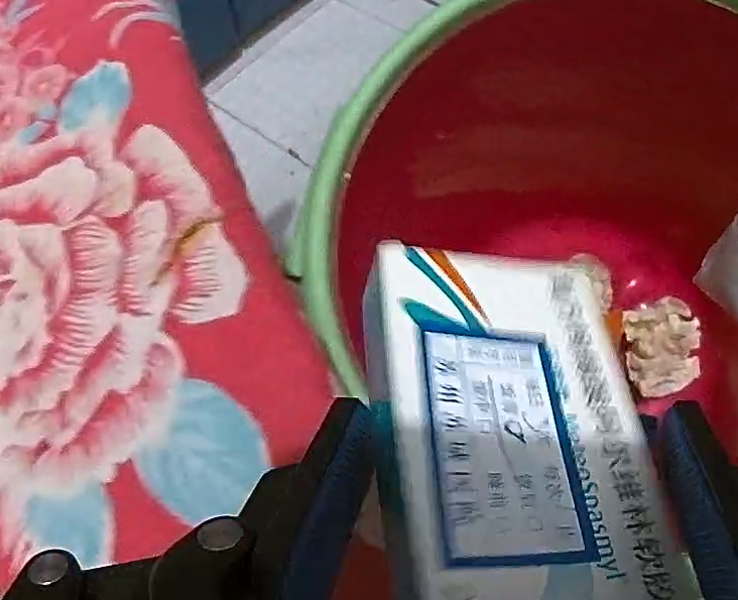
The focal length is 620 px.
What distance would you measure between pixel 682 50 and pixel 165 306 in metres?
0.246

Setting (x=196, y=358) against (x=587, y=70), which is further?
(x=587, y=70)

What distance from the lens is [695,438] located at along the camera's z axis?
0.317ft

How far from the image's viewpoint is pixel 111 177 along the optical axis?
0.587 feet

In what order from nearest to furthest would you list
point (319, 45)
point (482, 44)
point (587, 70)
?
point (482, 44)
point (587, 70)
point (319, 45)

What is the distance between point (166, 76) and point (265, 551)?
16.7 centimetres

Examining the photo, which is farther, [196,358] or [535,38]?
[535,38]

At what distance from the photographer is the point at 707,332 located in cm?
37.8

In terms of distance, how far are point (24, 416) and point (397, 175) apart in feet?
0.603

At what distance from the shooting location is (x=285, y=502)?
9.2 centimetres

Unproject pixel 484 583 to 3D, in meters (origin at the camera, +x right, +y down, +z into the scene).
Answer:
(0.016, 0.045, 0.090)

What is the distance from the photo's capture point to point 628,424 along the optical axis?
0.108 m

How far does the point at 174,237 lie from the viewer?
16.9 cm

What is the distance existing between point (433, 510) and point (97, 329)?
0.108 meters

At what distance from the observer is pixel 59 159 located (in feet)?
0.606

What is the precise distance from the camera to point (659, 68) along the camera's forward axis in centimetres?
26.2

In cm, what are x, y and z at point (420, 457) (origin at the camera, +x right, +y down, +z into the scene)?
(0.8, 2.6, 10.0)
